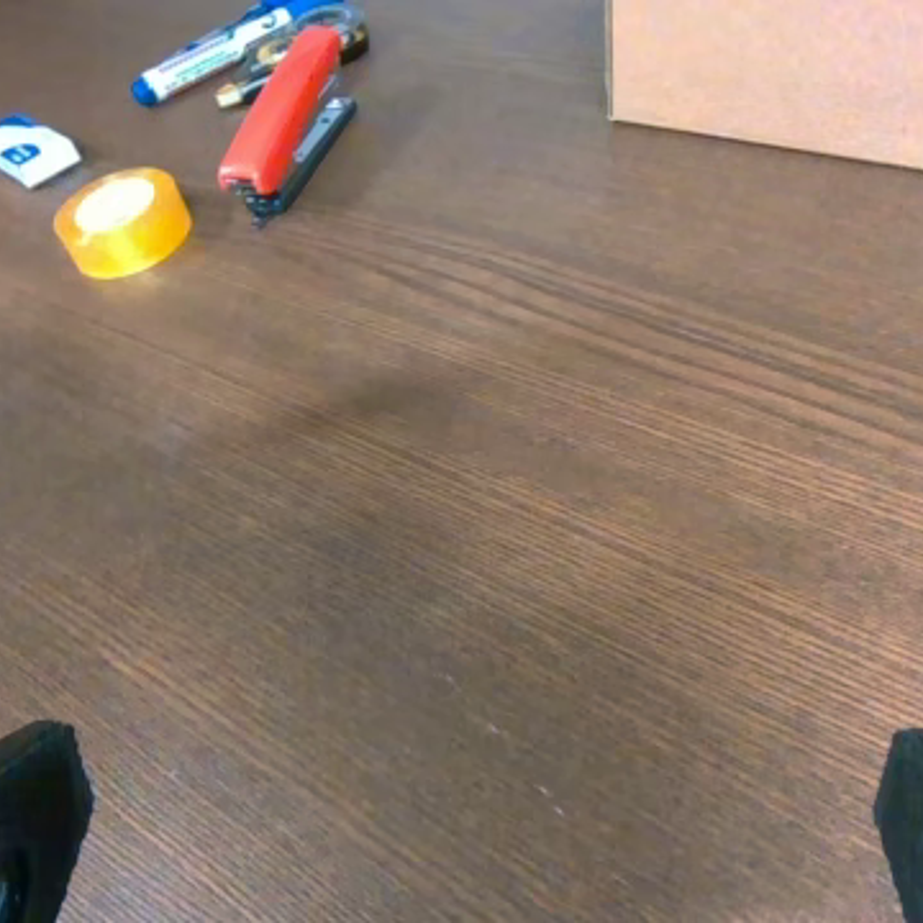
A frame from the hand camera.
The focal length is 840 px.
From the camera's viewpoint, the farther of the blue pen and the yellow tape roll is the blue pen.
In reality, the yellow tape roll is 5.3 centimeters wide.
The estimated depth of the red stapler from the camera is 37.4 centimeters.
